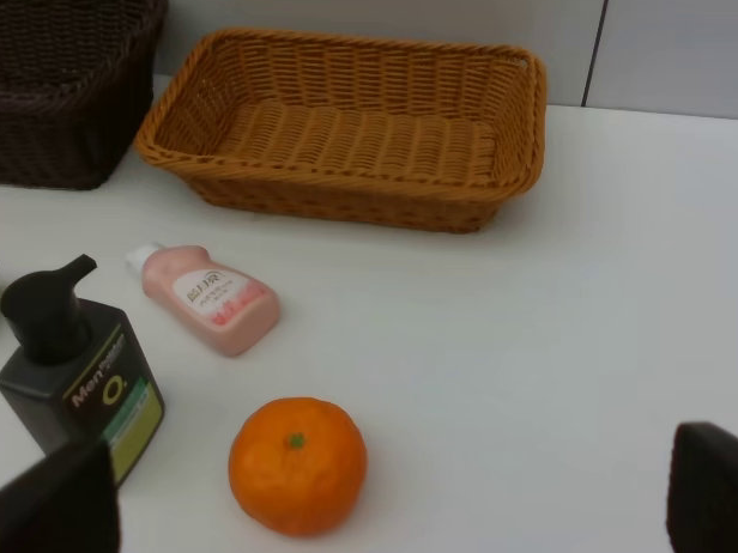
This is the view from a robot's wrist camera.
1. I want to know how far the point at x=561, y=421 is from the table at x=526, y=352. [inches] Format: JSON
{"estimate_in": 2.1}
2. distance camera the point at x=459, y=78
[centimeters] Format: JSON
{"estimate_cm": 62.2}
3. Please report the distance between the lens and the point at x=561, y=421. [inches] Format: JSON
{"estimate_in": 16.8}
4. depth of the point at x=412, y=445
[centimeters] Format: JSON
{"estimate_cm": 41.7}
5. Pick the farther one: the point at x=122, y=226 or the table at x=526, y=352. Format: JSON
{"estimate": "point at x=122, y=226"}
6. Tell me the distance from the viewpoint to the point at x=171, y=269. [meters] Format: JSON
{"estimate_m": 0.484}
